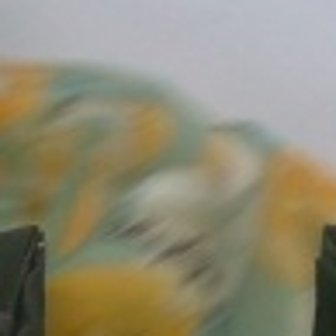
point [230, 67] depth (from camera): 28.0cm.
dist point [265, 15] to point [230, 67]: 3.0cm.
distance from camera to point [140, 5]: 30.1cm.
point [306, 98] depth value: 26.9cm.
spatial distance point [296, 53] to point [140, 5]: 6.4cm.
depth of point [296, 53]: 28.2cm.
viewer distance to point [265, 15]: 29.6cm.
